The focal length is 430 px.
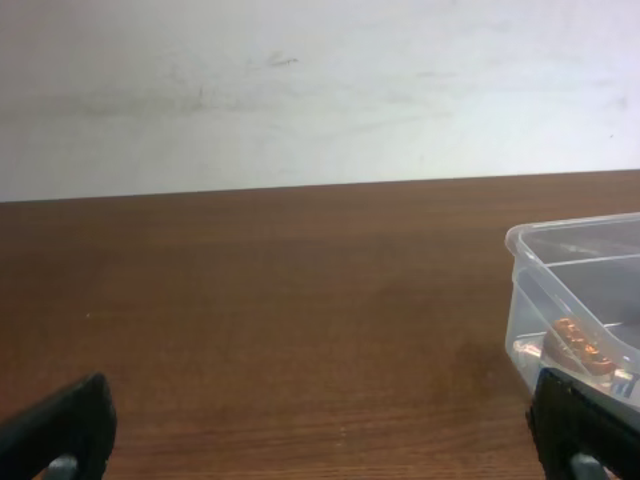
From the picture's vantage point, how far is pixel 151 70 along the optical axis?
0.550 meters

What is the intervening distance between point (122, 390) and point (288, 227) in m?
0.261

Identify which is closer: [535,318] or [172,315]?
[535,318]

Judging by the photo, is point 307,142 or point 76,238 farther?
point 307,142

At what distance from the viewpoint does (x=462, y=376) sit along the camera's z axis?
1.013ft

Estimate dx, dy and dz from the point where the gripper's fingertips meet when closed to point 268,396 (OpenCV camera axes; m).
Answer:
(-0.037, 0.076, 0.208)

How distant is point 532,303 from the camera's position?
282mm

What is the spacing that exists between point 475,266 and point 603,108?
339mm

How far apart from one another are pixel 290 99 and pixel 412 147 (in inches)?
7.10

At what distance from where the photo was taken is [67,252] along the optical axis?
0.496 meters

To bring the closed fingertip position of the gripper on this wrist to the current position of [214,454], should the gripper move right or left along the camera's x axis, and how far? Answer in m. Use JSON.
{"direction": "left", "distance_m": 0.066}

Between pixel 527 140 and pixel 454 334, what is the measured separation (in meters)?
0.376

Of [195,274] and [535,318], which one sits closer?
[535,318]

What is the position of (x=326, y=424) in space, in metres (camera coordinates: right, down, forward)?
(0.004, 0.120, 0.280)

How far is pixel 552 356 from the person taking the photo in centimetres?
27.2

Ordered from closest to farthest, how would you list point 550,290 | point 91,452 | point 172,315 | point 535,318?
1. point 91,452
2. point 550,290
3. point 535,318
4. point 172,315

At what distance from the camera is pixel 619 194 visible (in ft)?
1.815

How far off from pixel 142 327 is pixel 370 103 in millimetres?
390

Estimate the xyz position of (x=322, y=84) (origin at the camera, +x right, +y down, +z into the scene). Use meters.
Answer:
(0.003, -0.201, 0.560)

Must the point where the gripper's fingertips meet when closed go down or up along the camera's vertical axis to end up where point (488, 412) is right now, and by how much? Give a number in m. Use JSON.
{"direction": "down", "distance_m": 0.079}

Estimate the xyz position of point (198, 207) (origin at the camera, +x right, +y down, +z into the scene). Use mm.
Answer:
(-163, -44, 582)

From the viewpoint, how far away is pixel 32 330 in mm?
380

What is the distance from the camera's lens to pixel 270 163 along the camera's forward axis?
613 millimetres

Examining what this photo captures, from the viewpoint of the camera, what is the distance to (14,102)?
1.867 feet

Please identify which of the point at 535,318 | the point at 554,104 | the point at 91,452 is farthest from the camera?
the point at 554,104

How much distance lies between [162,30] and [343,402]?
48.1 centimetres

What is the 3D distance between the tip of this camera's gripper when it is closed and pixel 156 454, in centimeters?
22.6
